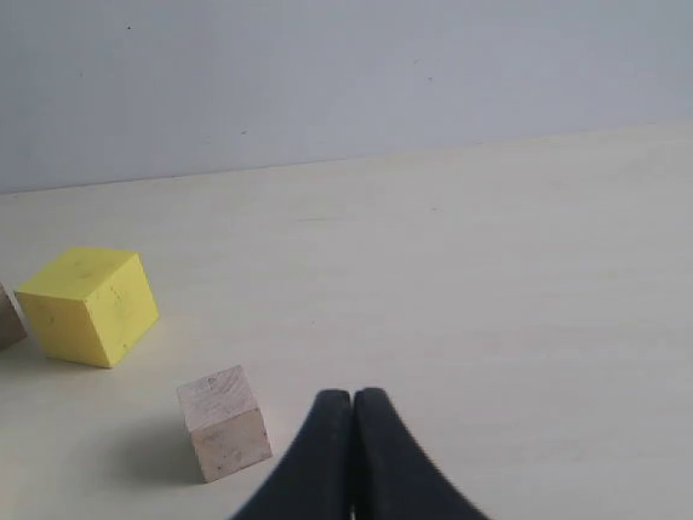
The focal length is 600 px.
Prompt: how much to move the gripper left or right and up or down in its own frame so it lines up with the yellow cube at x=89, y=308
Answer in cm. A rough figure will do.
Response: 17 centimetres left / 9 centimetres down

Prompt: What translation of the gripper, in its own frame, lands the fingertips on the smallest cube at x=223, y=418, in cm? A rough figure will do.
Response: 6 centimetres left / 11 centimetres down / 17 centimetres forward

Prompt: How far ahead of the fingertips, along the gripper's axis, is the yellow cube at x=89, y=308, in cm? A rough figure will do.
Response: about 26 centimetres

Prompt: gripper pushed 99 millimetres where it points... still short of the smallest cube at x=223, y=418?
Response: yep

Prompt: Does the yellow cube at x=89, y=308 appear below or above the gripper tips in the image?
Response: above

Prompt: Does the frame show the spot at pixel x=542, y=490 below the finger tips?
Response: yep

